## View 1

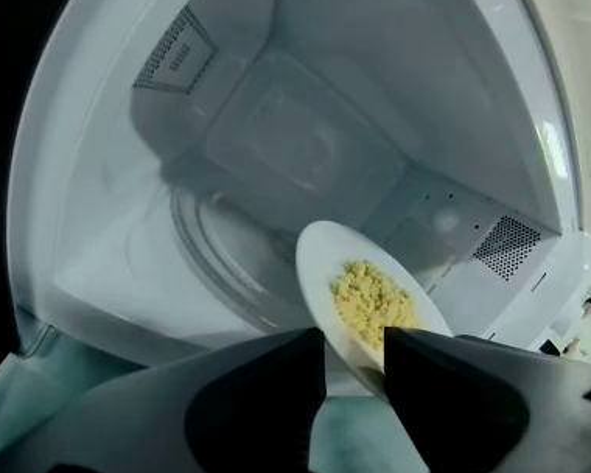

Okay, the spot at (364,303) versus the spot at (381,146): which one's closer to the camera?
the spot at (364,303)

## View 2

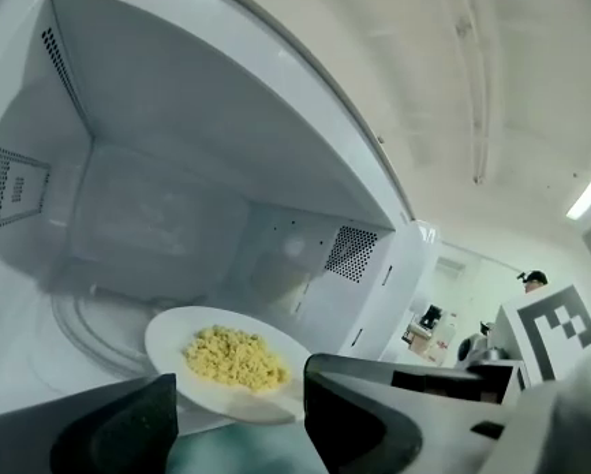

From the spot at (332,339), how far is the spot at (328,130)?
204 millimeters

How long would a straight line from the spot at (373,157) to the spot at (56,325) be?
262 millimeters

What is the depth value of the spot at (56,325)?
75 millimeters

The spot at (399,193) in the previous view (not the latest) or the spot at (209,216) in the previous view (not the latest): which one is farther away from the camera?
the spot at (399,193) in the previous view (not the latest)

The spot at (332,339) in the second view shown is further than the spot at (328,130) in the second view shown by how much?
106 millimeters

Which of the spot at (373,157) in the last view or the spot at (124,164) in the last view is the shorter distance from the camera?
the spot at (373,157) in the last view

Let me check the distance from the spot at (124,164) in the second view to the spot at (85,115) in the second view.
126 millimeters

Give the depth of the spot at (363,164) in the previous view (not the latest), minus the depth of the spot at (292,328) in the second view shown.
95 millimeters

